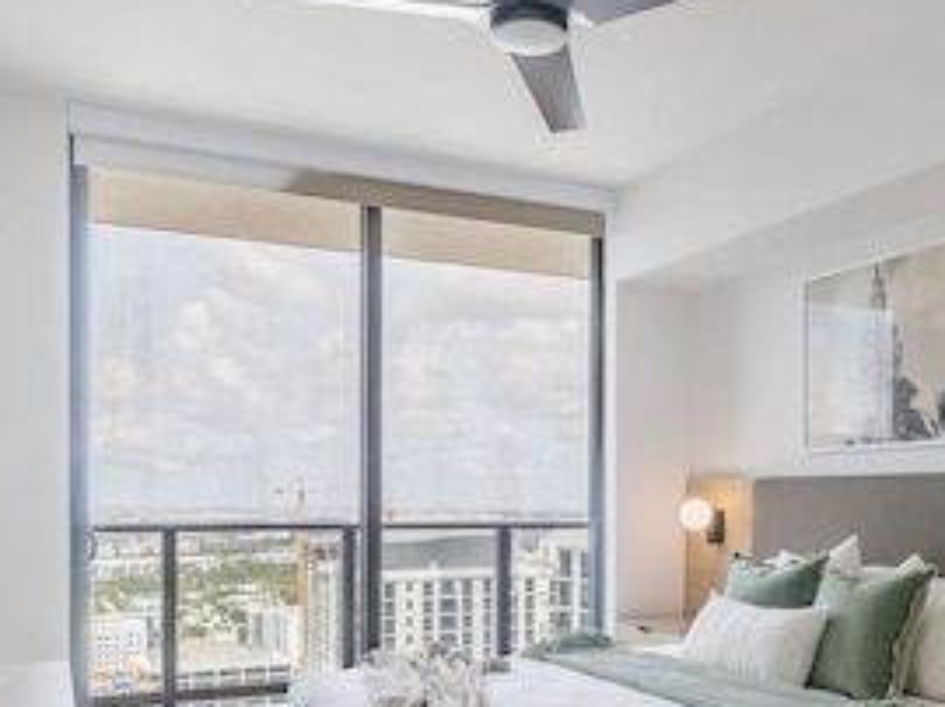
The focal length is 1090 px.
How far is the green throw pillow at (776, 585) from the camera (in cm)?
400.8
